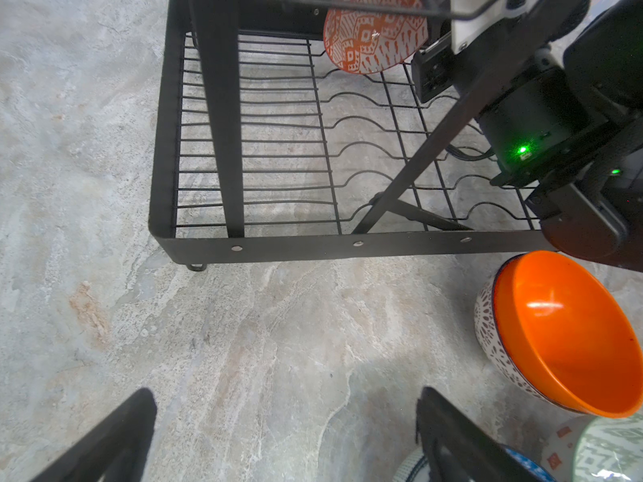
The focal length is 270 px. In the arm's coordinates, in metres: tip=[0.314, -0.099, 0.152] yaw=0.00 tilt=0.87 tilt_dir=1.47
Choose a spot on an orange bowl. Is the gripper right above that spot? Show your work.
Orange bowl: at (575, 333)
Spot straight below the gripper: (263, 384)
Gap right in the picture ≈ 0.266 m
Gap up in the picture ≈ 0.035 m
Picture right, in the arm's axes = (cos(yaw), sin(yaw)) = (cos(0.00), sin(0.00)) = (1.000, 0.000)
Picture up, in the arm's axes = (-sin(yaw), cos(yaw)) = (0.000, 1.000)
Move = gap right · picture right + gap up · picture up = 0.266 · (1.000, 0.000) + 0.035 · (0.000, 1.000) = (0.266, 0.035) m
New position = tip + move = (0.314, -0.099) + (0.266, 0.035) = (0.580, -0.064) m
Length of the move = √(0.266² + 0.035²) = 0.268 m
Lined up (within 0.02 m)? 0.268 ≥ 0.02, so no
